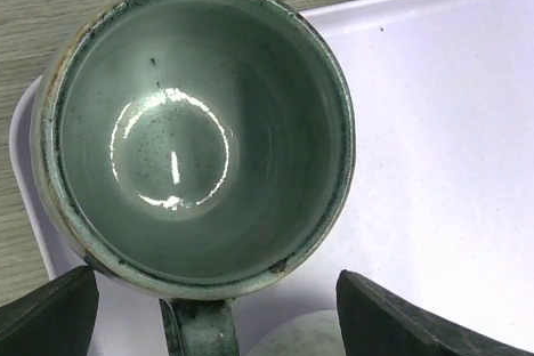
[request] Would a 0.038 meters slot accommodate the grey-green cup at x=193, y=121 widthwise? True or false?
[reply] False.
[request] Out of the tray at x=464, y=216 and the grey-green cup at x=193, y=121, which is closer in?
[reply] The grey-green cup, I think.
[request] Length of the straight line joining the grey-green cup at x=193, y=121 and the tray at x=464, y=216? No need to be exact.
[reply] It's about 0.16 meters.
